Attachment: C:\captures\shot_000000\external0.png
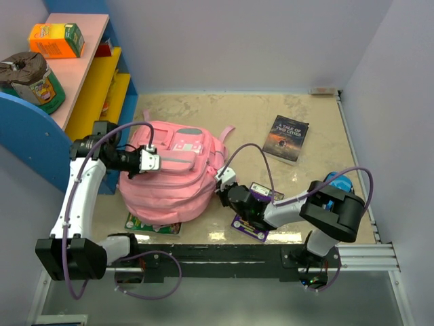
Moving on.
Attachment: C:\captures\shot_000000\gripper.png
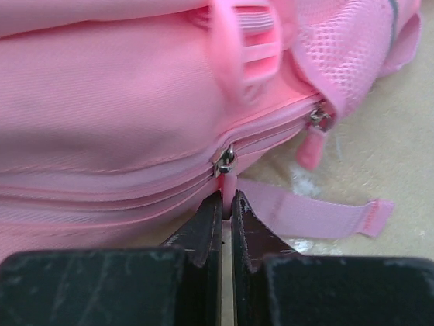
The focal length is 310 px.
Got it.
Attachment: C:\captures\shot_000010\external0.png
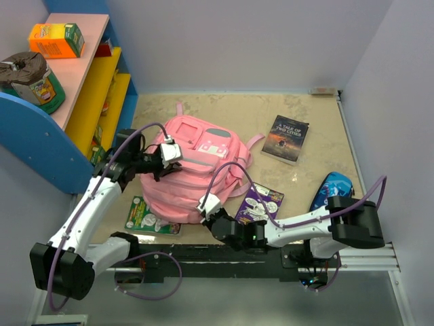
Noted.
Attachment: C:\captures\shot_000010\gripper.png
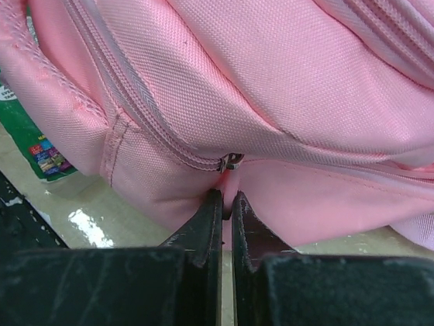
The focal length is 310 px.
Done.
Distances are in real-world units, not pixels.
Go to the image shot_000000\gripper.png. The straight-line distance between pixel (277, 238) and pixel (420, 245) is 15cm.
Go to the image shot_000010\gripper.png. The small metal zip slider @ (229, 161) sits 12cm from the camera.
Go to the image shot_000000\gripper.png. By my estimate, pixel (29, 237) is 12cm from the camera.
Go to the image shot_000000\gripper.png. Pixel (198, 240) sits 9cm from the camera.
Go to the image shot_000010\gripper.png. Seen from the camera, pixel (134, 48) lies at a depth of 10cm.
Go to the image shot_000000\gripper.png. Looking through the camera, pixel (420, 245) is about 18cm away.
